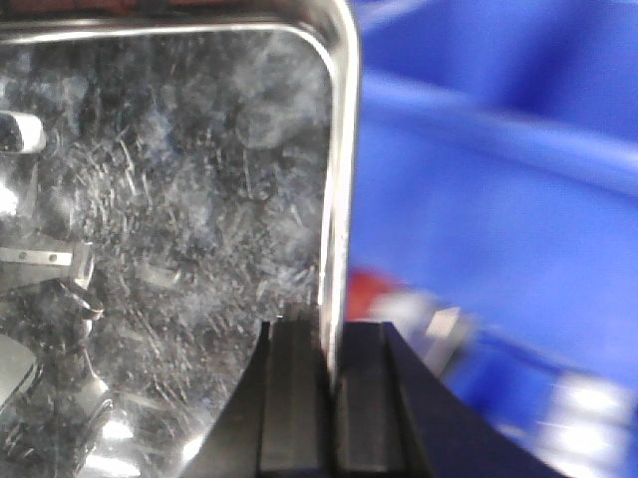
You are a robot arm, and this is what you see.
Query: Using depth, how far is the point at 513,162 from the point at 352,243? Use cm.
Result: 17.1 cm.
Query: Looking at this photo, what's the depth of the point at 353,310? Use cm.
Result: 42.5 cm.
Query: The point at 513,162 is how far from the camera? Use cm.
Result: 27.7 cm.
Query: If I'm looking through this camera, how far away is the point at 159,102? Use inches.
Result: 6.1 in.
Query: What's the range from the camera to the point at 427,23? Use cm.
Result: 52.8 cm.
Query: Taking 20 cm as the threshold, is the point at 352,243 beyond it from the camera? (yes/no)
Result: Yes.
